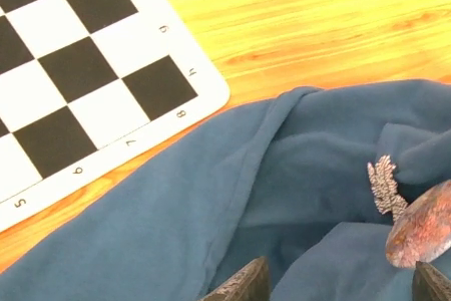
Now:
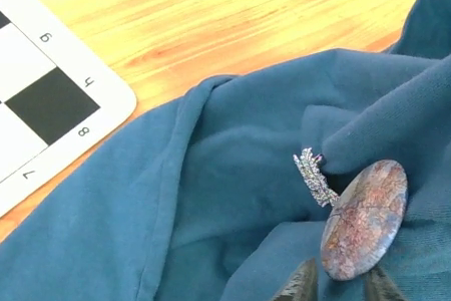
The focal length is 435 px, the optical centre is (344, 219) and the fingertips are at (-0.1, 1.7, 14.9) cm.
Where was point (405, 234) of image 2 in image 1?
out of view
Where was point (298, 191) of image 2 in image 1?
[359, 197]
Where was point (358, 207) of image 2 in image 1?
[428, 212]
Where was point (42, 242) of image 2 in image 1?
[134, 202]
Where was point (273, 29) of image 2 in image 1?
[356, 51]
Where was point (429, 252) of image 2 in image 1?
out of view
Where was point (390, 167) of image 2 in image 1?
out of view
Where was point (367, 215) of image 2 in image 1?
[437, 218]
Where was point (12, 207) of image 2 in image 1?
[113, 168]
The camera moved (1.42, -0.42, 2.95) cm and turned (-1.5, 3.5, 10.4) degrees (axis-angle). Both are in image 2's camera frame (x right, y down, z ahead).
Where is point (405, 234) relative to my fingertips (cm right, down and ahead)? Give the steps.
Same point in image 1: out of view, so can't triangulate
Depth by eye ≈ 14.4 cm
Right of the camera = (x − centre x) × depth / focal length = (405 − 344) × 14.4 / 435 = 2.0 cm
Down from the camera = (y − centre y) × depth / focal length = (234 − 219) × 14.4 / 435 = 0.5 cm
Offset = (right, down, depth) − fingertips = (2.0, 0.5, 14.4) − (-0.1, 1.7, 14.9) = (2.1, -1.2, -0.5) cm
Between the fingers? maybe
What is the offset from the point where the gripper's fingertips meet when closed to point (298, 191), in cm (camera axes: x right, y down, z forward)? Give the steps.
Same point in image 1: (359, 197)
Lens distortion: small
Without the rotation = (359, 197) rotated by (1.5, -3.5, -10.4) degrees = (327, 186)
Shift in x = 327 − 298 = 29 px
Pixels from centre = 327 − 344 = -17 px
Depth = (focal length × move right − pixels from centre × move ahead) / shift = (435 × 1.42 − (-17) × 2.95) / 29 = (617.7 − (-50.15)) / 29 = 667.85 / 29 = 23.0 cm
Right of the camera = (x − centre x) × depth / focal length = (298 − 344) × 23.0 / 435 = -2.4 cm
Down from the camera = (y − centre y) × depth / focal length = (191 − 219) × 23.0 / 435 = -1.5 cm
Offset = (right, down, depth) − fingertips = (-2.4, -1.5, 23.0) − (-0.1, 1.7, 14.9) = (-2.3, -3.2, 8.1) cm
Between the fingers? no
